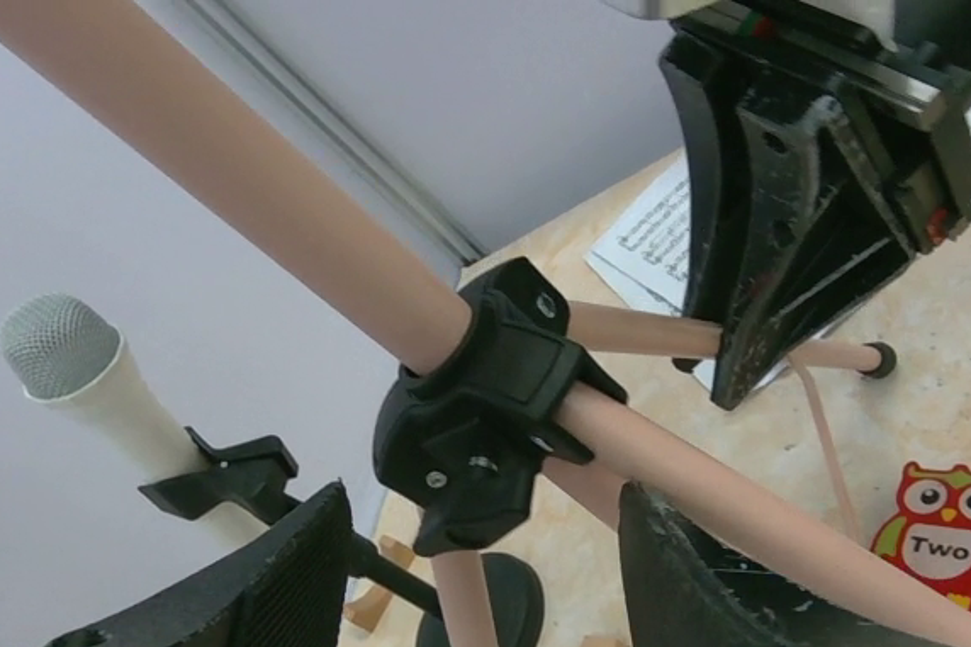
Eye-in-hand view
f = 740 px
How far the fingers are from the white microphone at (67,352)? The gap between the jaw tips and the white microphone at (67,352) is about 25 cm.
